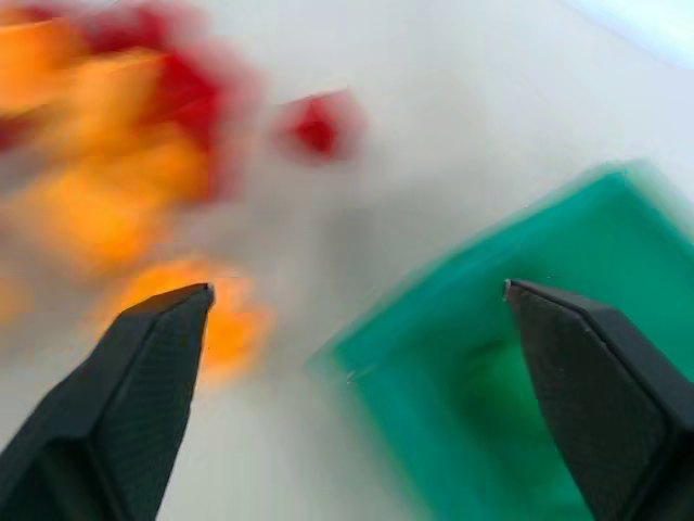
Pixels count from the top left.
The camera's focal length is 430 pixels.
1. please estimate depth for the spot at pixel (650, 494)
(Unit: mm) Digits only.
62
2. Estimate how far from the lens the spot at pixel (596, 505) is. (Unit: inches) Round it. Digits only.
3
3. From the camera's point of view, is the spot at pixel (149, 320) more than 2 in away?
Yes
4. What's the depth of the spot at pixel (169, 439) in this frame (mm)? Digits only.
76
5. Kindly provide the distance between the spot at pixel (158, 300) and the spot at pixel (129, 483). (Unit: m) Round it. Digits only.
0.03
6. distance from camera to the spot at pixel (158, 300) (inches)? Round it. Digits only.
3
